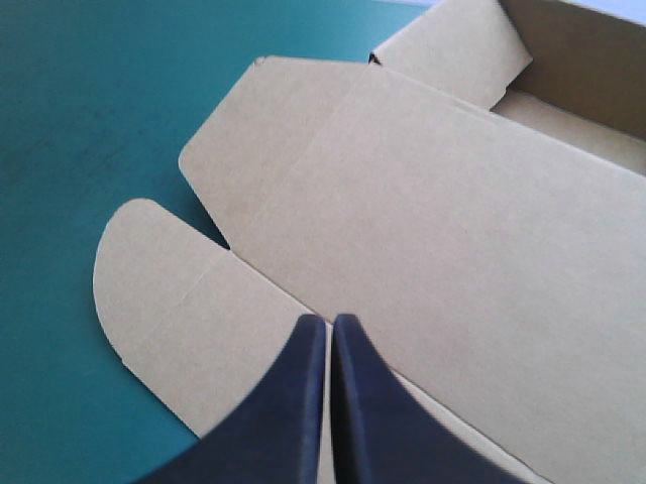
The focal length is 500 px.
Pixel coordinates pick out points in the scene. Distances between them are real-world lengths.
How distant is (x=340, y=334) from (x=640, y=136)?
487 millimetres

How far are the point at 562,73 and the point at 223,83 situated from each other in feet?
1.115

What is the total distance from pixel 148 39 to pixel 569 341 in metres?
0.526

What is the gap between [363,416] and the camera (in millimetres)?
77

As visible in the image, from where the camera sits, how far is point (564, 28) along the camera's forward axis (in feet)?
1.533

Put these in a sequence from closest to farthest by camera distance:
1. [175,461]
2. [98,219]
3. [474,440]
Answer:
[175,461], [474,440], [98,219]

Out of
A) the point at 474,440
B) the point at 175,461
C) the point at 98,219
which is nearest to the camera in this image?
the point at 175,461

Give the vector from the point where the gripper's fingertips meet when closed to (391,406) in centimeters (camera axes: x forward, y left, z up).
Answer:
(-4.2, -1.0, 0.2)

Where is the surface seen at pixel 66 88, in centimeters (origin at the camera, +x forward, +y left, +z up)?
(51.7, 26.2, 13.4)

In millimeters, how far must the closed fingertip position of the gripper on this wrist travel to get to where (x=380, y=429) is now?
50

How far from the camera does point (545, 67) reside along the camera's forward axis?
1.644ft

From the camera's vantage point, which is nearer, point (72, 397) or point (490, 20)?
point (72, 397)

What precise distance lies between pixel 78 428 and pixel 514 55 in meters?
0.484

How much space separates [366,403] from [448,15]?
0.439m

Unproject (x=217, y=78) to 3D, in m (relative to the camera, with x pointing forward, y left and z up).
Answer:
(0.529, 0.110, 0.149)

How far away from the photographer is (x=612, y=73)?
0.462 meters

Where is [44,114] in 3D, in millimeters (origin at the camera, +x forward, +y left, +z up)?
(490, 269, 101)

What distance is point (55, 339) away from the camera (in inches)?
13.10

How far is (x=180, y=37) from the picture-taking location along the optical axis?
581 mm

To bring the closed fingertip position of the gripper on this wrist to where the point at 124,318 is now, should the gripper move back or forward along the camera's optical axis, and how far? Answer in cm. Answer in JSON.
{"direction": "forward", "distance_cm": 21.8}

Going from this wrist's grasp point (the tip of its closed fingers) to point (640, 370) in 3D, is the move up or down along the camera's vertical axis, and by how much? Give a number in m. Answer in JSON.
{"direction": "down", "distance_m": 0.051}

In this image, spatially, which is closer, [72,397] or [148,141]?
[72,397]

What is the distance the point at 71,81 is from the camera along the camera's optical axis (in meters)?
0.526

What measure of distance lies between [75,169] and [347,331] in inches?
15.89

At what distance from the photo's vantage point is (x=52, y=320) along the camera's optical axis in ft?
1.122

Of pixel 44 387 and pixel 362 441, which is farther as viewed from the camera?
pixel 44 387

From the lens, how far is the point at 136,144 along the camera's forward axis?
46.1 cm
